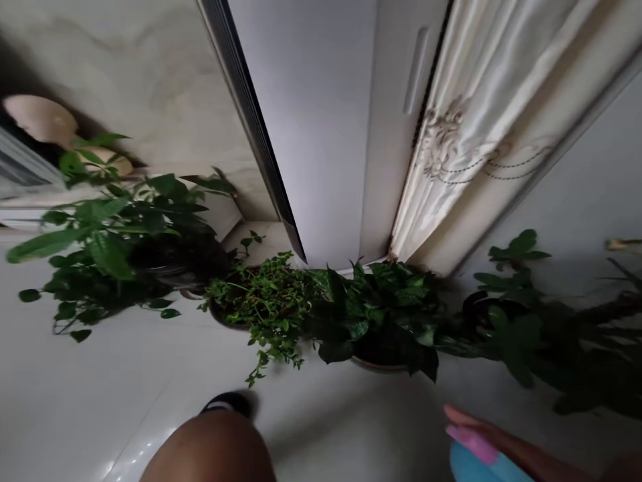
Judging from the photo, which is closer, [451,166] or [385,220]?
[451,166]

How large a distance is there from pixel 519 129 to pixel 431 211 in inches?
7.95

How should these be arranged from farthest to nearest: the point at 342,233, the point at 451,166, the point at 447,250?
the point at 342,233 > the point at 447,250 > the point at 451,166

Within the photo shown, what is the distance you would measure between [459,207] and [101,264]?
81.8cm

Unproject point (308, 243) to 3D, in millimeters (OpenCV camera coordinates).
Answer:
(-43, 11, 696)

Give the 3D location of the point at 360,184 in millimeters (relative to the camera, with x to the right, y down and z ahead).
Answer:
(96, -185, 510)

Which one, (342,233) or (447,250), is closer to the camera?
(447,250)

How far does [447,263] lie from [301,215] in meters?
0.446

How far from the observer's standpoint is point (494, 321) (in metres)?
0.382

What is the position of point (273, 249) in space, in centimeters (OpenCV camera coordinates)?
(-22.9, 5.5, 99.9)

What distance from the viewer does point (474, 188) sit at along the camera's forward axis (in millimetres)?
405

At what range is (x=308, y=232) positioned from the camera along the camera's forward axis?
2.122ft

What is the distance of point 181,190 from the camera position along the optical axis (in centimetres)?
73.9

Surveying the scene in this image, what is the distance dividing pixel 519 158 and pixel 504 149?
0.031 meters

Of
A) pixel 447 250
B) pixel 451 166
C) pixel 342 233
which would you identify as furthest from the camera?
pixel 342 233

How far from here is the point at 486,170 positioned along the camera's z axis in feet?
1.217

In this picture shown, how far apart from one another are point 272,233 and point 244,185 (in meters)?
0.353

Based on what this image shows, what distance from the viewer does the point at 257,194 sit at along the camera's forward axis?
1.069 metres

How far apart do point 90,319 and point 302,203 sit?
1036mm

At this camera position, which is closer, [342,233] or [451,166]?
[451,166]

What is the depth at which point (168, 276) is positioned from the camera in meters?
0.715

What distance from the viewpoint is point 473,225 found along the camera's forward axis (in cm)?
46.0

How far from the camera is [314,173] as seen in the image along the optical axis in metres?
0.472
